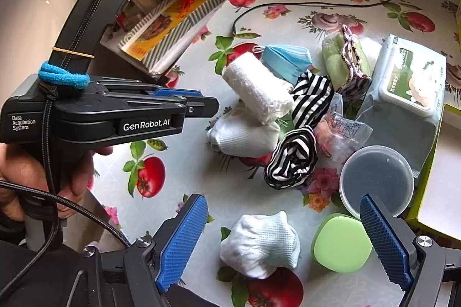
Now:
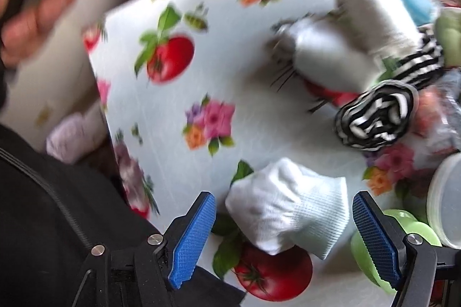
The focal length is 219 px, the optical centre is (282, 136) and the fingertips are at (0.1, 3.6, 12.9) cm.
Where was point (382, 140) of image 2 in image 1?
[299, 175]
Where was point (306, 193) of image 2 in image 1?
[260, 230]
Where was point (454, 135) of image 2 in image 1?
[352, 143]
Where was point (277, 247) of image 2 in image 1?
[263, 272]
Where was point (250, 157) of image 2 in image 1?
[225, 223]
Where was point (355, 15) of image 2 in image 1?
[245, 101]
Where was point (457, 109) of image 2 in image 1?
[347, 122]
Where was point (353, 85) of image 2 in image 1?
[265, 149]
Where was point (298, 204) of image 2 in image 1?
[257, 238]
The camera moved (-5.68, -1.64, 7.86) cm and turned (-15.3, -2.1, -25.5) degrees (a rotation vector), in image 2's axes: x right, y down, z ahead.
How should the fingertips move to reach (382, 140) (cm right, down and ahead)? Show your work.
In image 1: (299, 175)
Lens distortion: too large to triangulate
Depth by eye ~ 15.7 cm
Right of the camera ~ 7.7 cm
Down from the camera ~ 0.3 cm
From the fingertips = (right, down, depth) - fingertips = (7.7, 0.3, 15.7) - (0.1, 3.6, 12.9) = (7.6, -3.3, 2.8) cm
Is that point where the fingertips would close? no
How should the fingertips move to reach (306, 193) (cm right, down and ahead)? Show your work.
In image 1: (260, 230)
Lens distortion: too large to triangulate
Depth by eye ~ 14.4 cm
Right of the camera ~ 1.6 cm
Down from the camera ~ 3.9 cm
From the fingertips = (right, down, depth) - fingertips = (1.6, 3.9, 14.4) - (0.1, 3.6, 12.9) = (1.5, 0.3, 1.5) cm
Is that point where the fingertips would close? maybe
